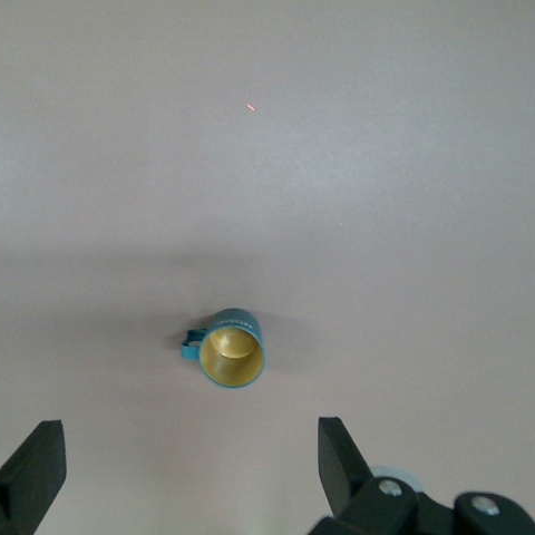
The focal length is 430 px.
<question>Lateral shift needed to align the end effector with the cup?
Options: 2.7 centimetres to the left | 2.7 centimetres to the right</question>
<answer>2.7 centimetres to the right</answer>
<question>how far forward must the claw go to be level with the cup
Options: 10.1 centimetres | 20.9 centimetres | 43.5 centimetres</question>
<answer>43.5 centimetres</answer>
